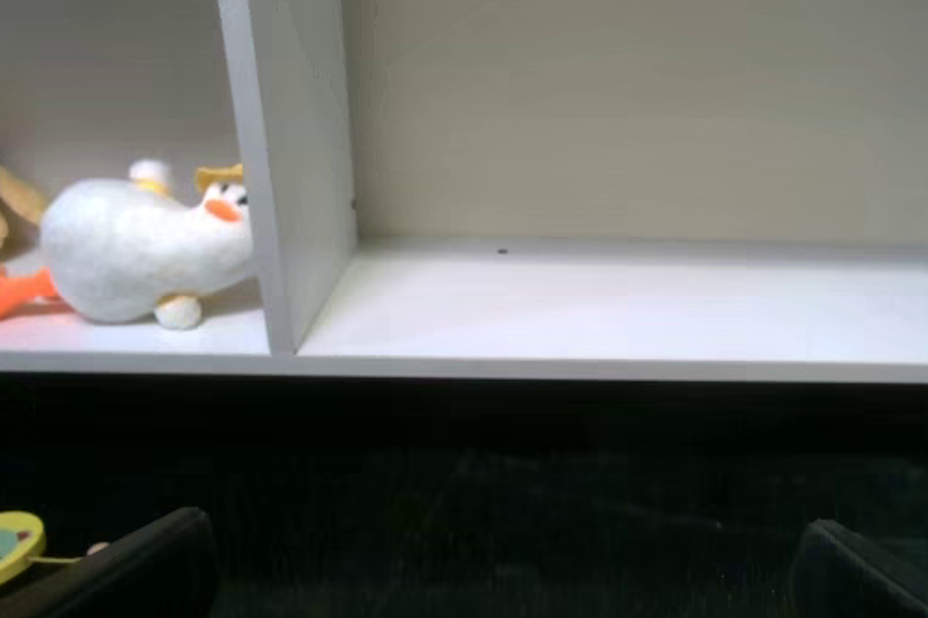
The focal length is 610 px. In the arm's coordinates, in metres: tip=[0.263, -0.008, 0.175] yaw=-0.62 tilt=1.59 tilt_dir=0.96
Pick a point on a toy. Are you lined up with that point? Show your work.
Toy: pixel (145, 252)
Where the gripper would land if it went straight down: below the image
Gap right in the image ≈ -0.198 m
Gap up in the image ≈ 0.227 m
Image right, in the arm's axes = (cos(yaw), sin(yaw)) = (cos(-0.62), sin(-0.62)) = (0.814, -0.581)
Image up, in the arm's axes = (-sin(yaw), cos(yaw)) = (0.581, 0.814)
Move = gap right × image right + gap up × image up = -0.198 × (0.814, -0.581) + 0.227 × (0.581, 0.814) = (-0.029, 0.300) m
Goal = tip + move = (0.263, -0.008) + (-0.029, 0.300) = (0.234, 0.292) m
Length of the move = √((-0.029)² + 0.300²) = 0.301 m
Lined up (within 0.02 m)? 0.301 ≥ 0.02, so no
